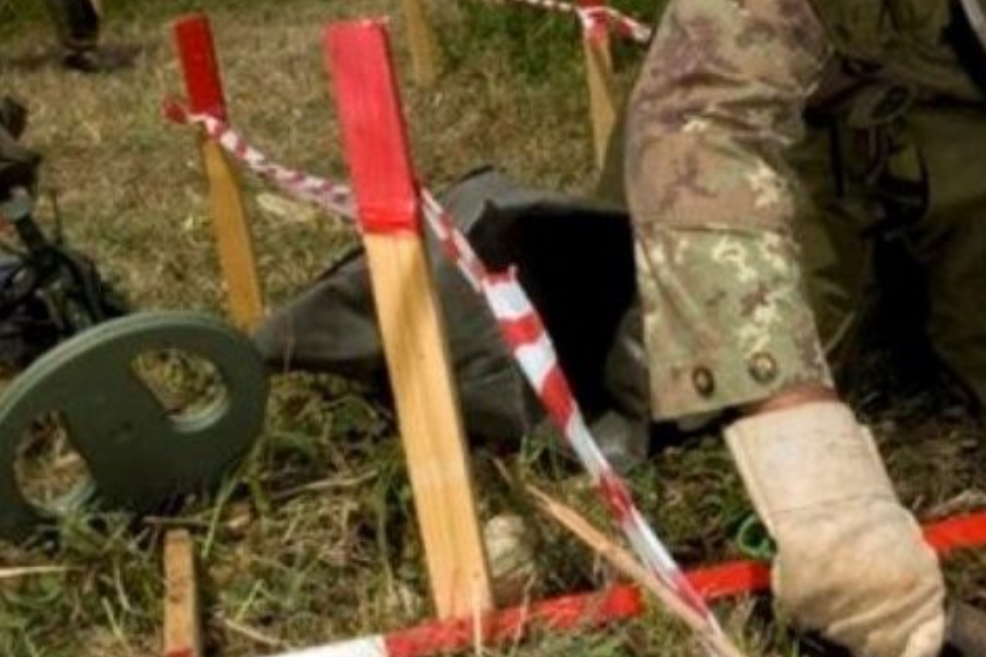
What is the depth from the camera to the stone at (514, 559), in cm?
229.9
